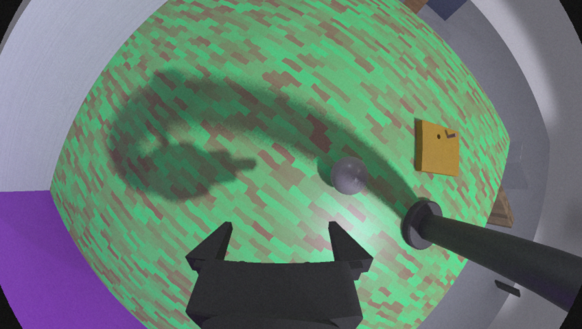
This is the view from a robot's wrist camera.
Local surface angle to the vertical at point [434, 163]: 90 deg
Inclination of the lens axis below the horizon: 85 deg
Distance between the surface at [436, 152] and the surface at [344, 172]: 19.9 cm
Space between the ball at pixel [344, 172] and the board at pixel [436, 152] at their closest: 11.4 cm
